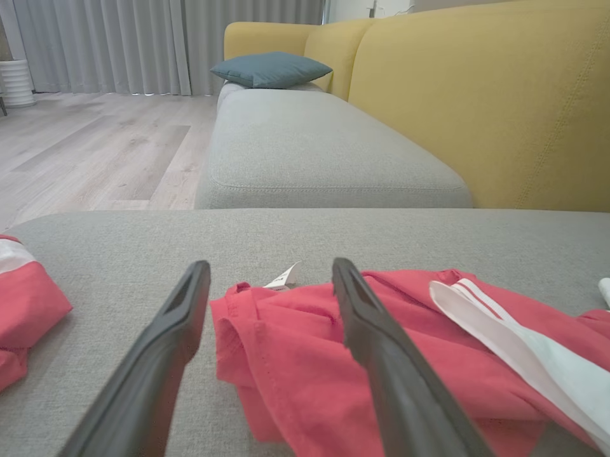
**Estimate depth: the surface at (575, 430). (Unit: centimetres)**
16.0

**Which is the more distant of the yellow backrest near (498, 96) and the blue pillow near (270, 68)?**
blue pillow

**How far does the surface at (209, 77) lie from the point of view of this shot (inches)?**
130.1

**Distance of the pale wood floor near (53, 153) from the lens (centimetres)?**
152.2

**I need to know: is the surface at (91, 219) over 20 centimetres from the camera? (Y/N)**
Y

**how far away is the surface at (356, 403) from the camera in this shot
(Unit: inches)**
5.4

